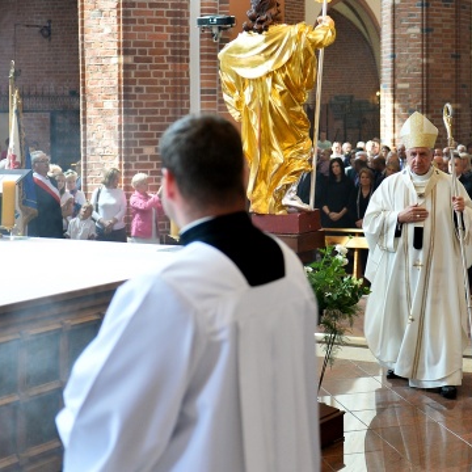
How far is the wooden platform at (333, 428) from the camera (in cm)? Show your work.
Edge pixels: (323, 402), (324, 449)
Physical size ≈ 26.0 cm
Apparent size = √((324 - 323)² + (449 - 402)²) = 47 px
Focal length ≈ 1120 px
Depth = focal length · physical size / apparent size = 1120 · 26.0 / 47 = 619.6 cm
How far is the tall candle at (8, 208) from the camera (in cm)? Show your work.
Edge pixels: (9, 180), (7, 230)
Physical size ≈ 26.6 cm
Apparent size = √((9 - 7)² + (230 - 180)²) = 50 px
Depth = focal length · physical size / apparent size = 1120 · 26.6 / 50 = 595.8 cm
